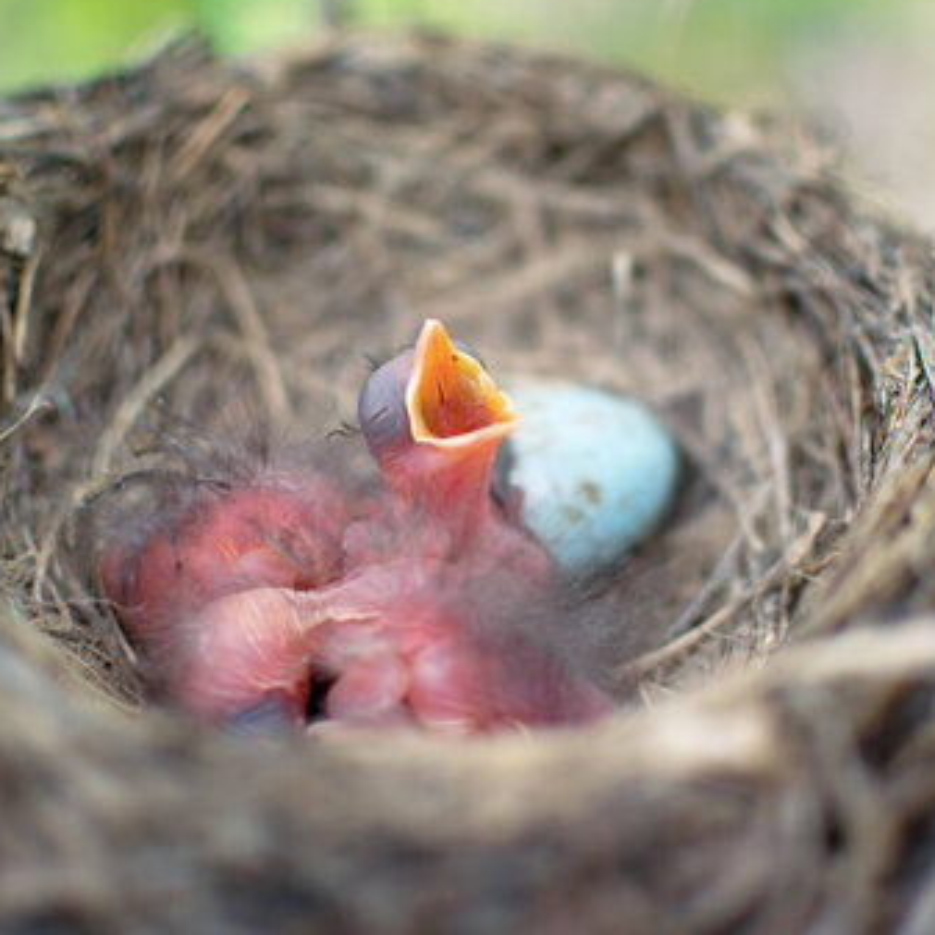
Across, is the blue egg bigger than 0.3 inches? yes
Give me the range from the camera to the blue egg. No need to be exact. It's about 7 inches away.
